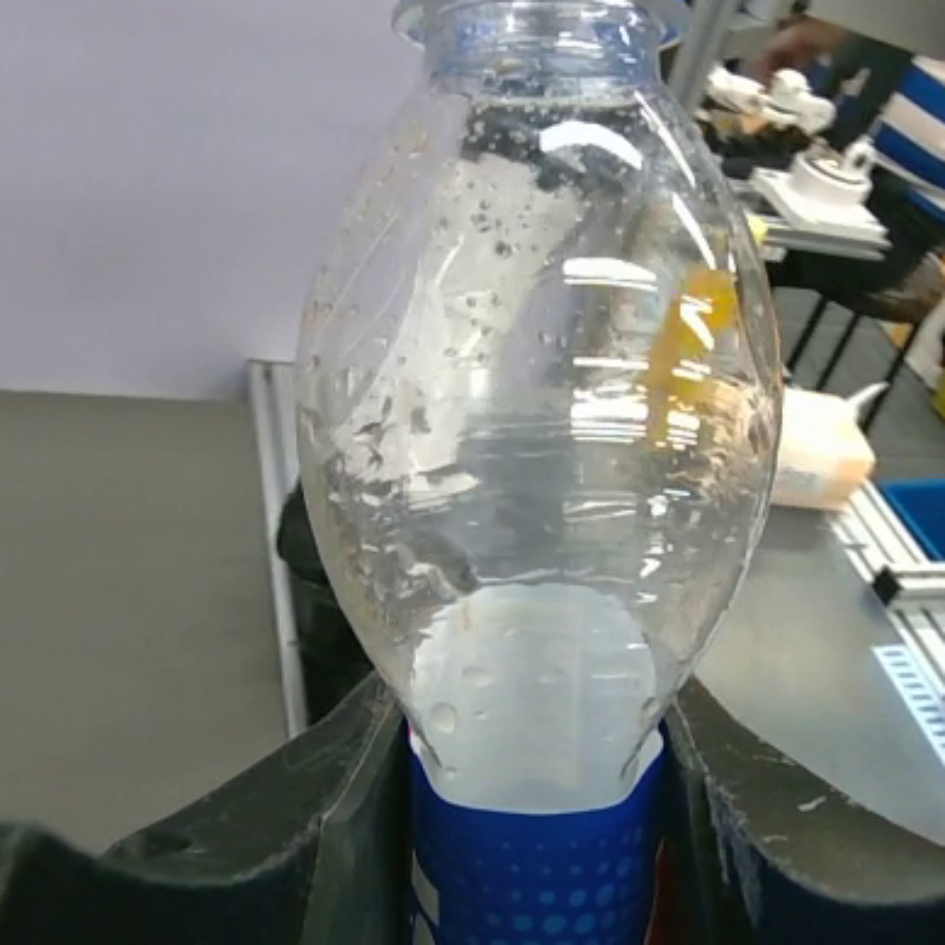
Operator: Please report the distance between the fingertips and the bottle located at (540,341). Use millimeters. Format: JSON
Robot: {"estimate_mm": 71}
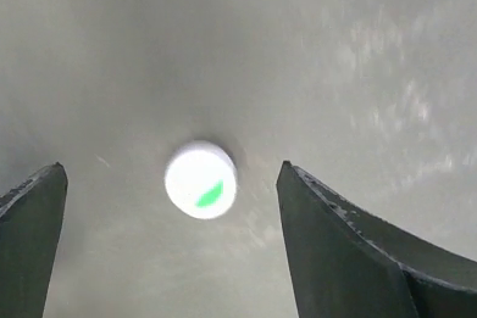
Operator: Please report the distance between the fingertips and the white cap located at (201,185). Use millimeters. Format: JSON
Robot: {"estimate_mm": 76}
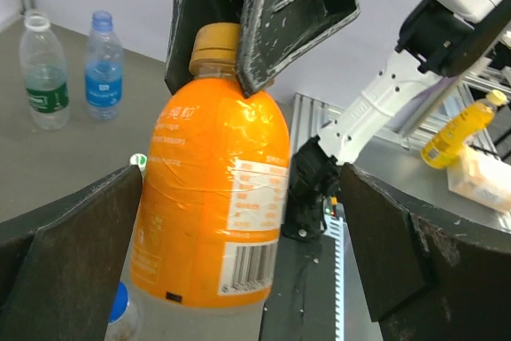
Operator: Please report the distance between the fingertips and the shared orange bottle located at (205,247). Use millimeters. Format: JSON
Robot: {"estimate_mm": 36}
